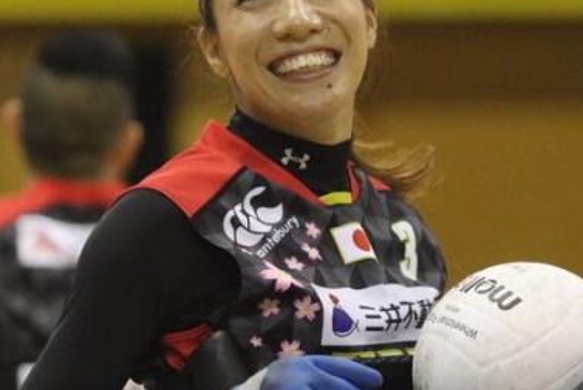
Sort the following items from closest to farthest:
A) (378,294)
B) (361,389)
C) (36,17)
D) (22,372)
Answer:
(361,389), (378,294), (22,372), (36,17)

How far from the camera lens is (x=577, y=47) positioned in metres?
23.3

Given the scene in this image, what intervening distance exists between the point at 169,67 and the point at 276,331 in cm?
1888

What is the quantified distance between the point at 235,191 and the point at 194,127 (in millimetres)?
18542

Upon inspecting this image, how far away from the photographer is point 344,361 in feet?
13.7

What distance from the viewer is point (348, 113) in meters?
5.31

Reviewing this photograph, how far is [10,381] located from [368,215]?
2.66 m

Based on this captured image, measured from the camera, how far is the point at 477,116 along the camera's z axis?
2345 centimetres

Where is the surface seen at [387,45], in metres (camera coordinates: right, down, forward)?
(0.16, -0.25, 5.98)

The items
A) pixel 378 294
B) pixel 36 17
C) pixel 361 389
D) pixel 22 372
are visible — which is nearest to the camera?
pixel 361 389

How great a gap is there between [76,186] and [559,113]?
15634 mm

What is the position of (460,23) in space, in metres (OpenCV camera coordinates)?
(1.08, -1.10, 23.27)

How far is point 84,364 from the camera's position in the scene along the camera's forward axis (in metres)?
4.47

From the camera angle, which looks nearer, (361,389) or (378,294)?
(361,389)

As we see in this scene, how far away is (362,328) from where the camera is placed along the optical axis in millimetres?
4872

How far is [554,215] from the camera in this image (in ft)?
77.0

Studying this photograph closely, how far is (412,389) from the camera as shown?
4.98 metres

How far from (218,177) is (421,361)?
384 millimetres

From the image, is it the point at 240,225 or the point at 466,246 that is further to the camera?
the point at 466,246

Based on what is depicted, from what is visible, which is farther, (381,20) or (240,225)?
(381,20)

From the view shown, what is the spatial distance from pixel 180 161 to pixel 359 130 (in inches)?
39.8

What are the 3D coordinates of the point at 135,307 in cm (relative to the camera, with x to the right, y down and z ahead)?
(-19, 14, 453)

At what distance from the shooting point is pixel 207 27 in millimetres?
5285
